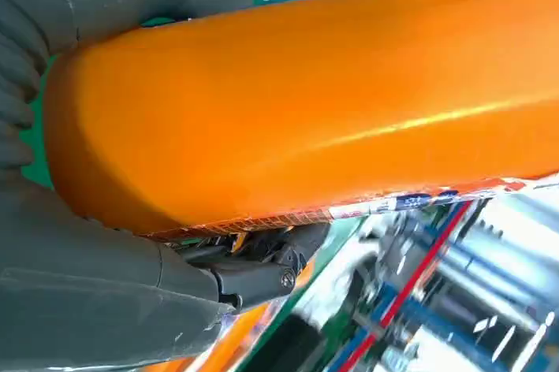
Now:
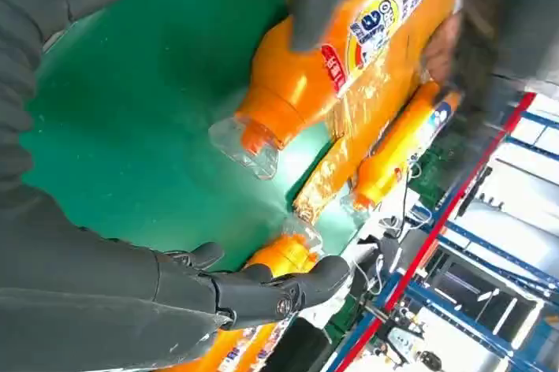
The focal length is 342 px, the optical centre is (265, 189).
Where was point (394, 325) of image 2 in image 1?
[389, 345]
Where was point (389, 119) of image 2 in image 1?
hidden
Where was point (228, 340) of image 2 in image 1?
hidden
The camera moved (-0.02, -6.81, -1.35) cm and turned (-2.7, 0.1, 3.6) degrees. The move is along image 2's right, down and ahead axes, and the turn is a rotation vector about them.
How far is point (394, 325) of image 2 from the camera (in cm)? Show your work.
Same point in image 1: (389, 345)
Lens distortion: small
Corrected for the turn = (389, 345) rotated by (2.7, -0.1, -3.6) degrees = (395, 318)
Disparity in y = 318 - 325 = -7 px, too small to triangulate
Estimated depth ≈ 410.1 cm
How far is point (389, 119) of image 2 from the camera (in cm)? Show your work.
Same point in image 1: hidden, so can't triangulate
Estimated depth ≈ 58.2 cm
